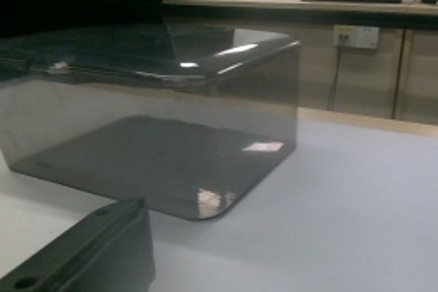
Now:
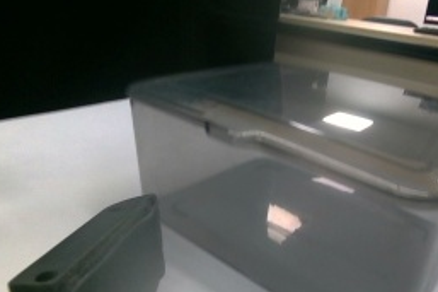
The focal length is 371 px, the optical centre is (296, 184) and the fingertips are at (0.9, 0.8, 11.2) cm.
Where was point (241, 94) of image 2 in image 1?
[73, 43]
